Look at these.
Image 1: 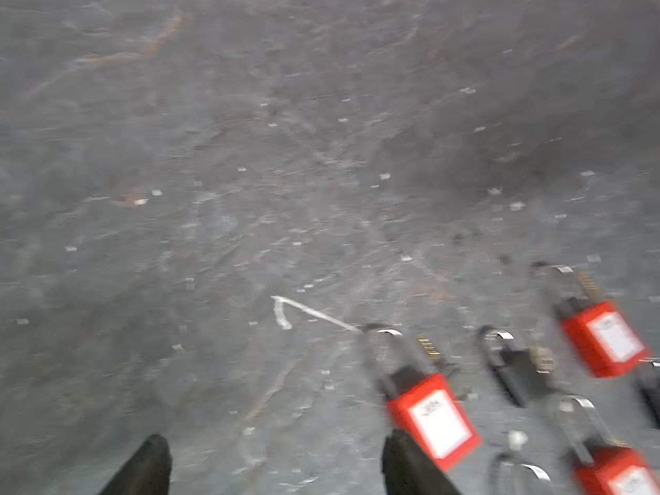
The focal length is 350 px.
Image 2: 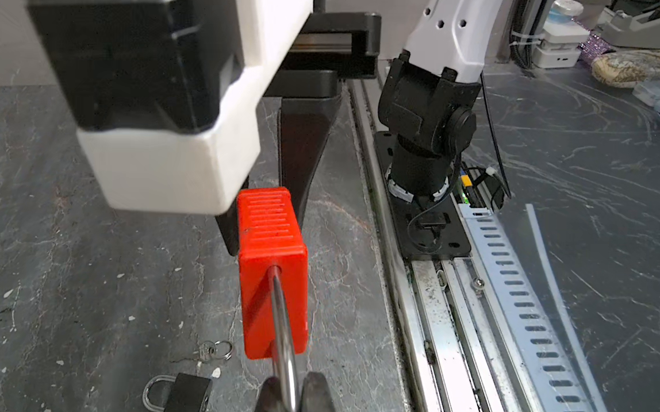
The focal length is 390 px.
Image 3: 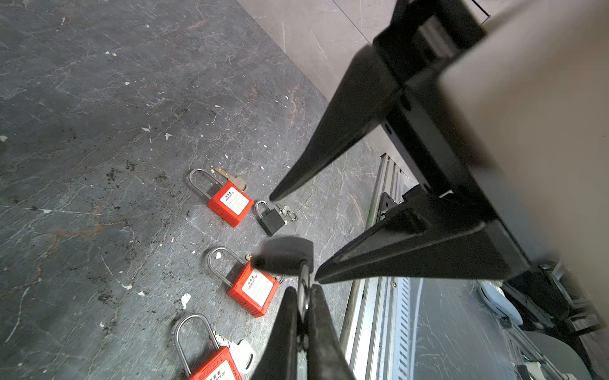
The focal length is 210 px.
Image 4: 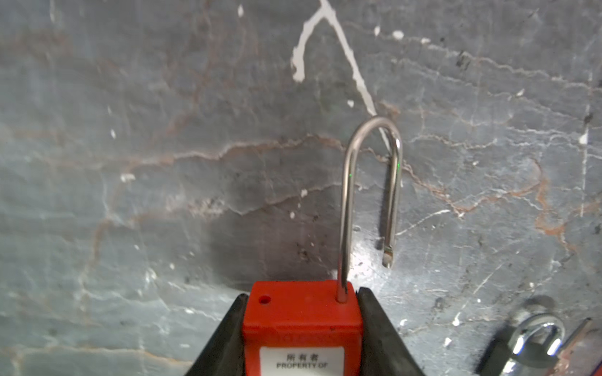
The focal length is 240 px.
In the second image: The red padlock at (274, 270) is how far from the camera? I'd say 0.111 metres.
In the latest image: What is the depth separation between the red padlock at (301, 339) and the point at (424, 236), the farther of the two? Around 0.025 metres deeper.
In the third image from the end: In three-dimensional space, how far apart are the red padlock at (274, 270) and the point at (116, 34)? 0.070 metres
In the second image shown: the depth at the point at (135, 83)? It's about 0.062 metres away.
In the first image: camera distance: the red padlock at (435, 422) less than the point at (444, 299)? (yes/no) yes
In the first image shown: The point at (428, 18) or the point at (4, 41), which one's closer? The point at (4, 41) is nearer the lens.
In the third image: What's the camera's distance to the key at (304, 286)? That's 0.087 metres.
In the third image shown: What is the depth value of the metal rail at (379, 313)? I'd estimate 0.360 metres.
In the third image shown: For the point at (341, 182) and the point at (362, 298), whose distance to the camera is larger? The point at (341, 182) is deeper.
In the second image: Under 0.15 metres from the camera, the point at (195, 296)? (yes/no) no
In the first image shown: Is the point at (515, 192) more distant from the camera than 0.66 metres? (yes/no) no
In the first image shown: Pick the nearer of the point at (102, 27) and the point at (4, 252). It's the point at (4, 252).
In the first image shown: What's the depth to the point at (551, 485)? It's roughly 0.263 metres from the lens.
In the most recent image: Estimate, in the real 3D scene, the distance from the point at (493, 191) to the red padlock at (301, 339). Best guess: 0.093 metres.
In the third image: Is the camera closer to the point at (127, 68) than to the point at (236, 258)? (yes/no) no
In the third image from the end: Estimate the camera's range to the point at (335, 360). It's about 0.333 metres away.
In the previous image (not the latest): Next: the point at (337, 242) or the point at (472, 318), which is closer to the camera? The point at (337, 242) is closest.
